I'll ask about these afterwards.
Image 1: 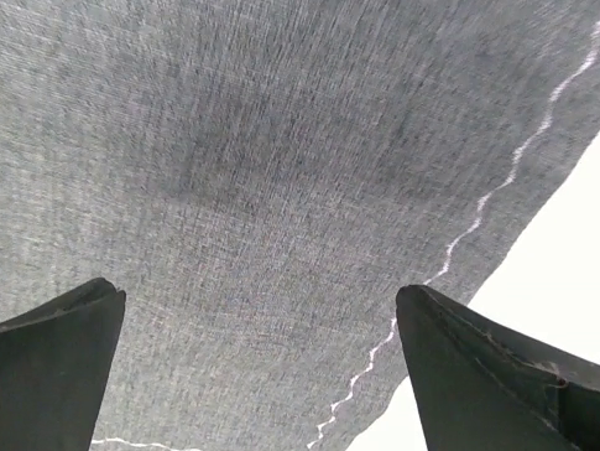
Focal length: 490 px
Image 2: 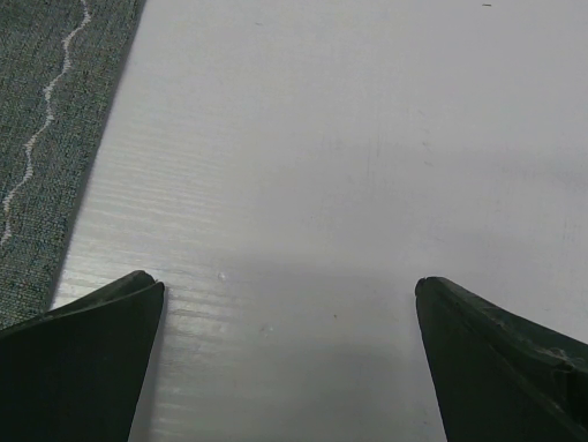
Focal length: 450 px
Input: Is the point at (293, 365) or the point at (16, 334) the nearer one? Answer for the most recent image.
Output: The point at (16, 334)
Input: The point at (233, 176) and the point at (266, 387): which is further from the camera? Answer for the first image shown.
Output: The point at (266, 387)
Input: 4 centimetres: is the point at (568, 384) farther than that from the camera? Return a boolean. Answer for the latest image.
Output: True
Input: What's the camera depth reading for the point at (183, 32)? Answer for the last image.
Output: 18.4 centimetres
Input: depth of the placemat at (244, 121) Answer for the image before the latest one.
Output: 16.0 centimetres
